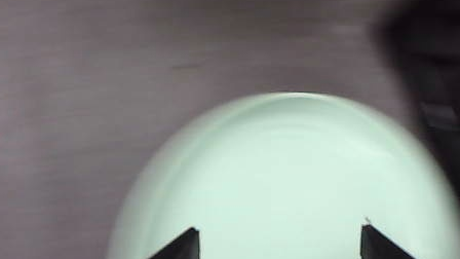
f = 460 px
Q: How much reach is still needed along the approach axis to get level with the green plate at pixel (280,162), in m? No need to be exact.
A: 0.15 m
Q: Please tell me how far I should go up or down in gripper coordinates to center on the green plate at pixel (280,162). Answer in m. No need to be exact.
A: Down: 0.05 m
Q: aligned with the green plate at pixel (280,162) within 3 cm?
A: No
